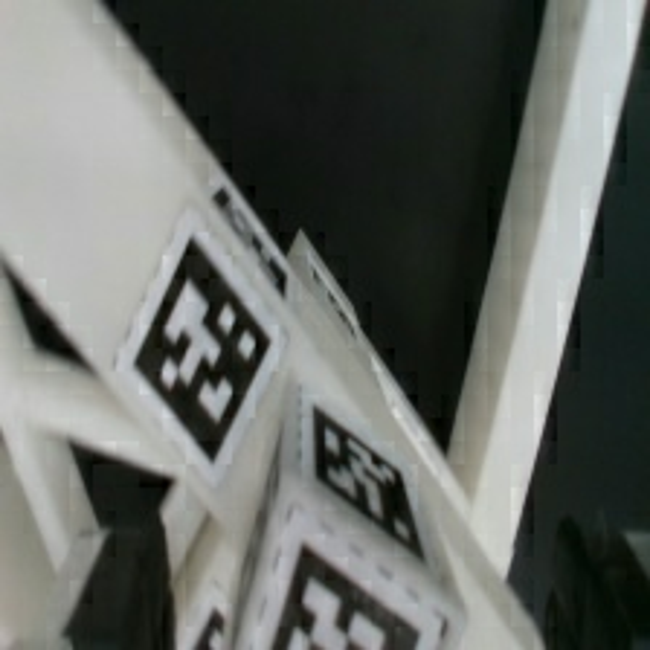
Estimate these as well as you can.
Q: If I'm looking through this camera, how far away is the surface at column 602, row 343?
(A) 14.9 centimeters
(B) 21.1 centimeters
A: B
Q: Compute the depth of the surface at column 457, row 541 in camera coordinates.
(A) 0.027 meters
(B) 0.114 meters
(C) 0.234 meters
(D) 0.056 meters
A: B
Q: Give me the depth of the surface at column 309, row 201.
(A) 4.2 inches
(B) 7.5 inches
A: B
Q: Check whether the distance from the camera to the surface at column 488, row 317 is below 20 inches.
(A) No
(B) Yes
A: B
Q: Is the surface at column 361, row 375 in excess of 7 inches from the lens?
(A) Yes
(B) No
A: B
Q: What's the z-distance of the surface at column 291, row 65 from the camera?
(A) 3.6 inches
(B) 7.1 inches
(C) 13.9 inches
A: B
